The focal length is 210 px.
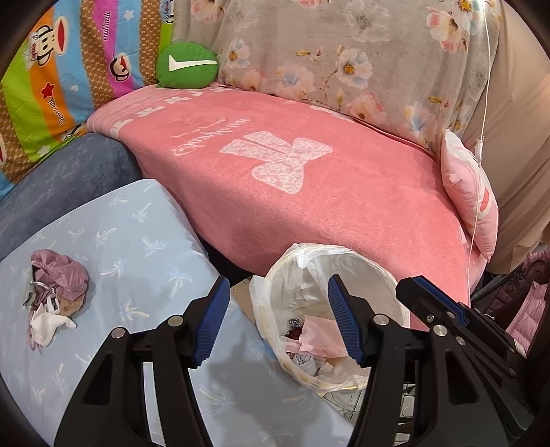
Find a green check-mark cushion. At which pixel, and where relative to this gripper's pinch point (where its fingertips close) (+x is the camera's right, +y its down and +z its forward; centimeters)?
[188, 66], offset (-47.7, -86.1, 66.4)

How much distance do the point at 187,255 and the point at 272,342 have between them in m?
0.190

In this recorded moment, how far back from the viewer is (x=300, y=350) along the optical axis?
1.277ft

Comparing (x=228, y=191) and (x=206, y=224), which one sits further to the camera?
(x=206, y=224)

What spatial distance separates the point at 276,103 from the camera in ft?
2.595

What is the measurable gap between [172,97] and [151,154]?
18.20 inches

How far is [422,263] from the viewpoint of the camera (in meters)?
0.340

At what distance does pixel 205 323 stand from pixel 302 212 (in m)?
0.312

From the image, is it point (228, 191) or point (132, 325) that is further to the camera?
point (228, 191)

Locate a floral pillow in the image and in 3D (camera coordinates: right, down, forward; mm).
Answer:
(343,52), at (253, -688, 605)

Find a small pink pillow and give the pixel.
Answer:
(471,196)

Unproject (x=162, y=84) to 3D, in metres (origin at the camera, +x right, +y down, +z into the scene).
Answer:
(-0.631, -0.757, 0.823)

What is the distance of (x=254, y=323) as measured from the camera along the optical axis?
10.70 inches

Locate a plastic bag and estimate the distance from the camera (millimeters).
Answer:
(374, 272), 352 millimeters

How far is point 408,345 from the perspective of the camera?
6.4 centimetres

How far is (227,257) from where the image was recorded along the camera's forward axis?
20.94 inches

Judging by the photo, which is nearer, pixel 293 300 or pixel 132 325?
pixel 132 325

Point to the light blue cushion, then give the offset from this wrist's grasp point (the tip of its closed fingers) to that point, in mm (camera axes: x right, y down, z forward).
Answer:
(130,241), offset (-267, -5, 180)

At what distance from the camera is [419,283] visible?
4.69 inches

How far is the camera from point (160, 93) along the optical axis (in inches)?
29.85

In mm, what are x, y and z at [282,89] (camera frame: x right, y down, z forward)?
(14, -644, 863)

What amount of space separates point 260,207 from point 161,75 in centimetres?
104.1

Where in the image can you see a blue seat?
(68,171)
